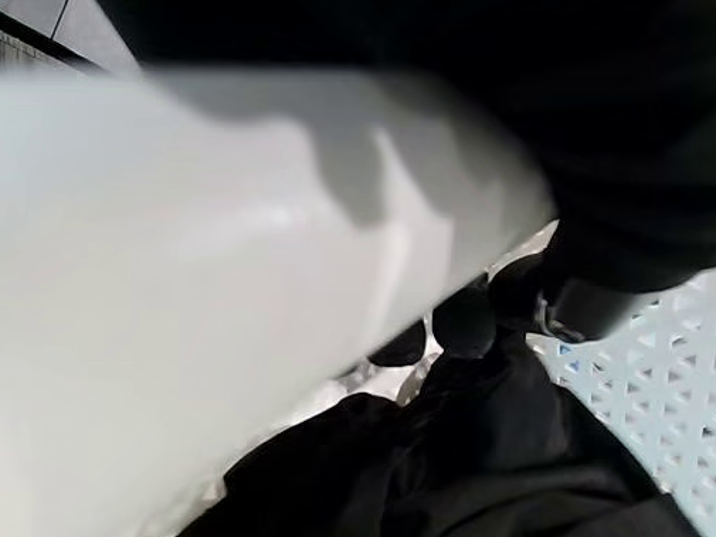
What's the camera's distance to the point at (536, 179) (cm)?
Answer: About 8.1 cm.
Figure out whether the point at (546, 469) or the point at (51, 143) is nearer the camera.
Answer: The point at (51, 143), it seems.
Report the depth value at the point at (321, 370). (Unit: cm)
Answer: Estimated at 6.5 cm.
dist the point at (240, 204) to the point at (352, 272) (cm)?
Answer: It's about 1.9 cm.
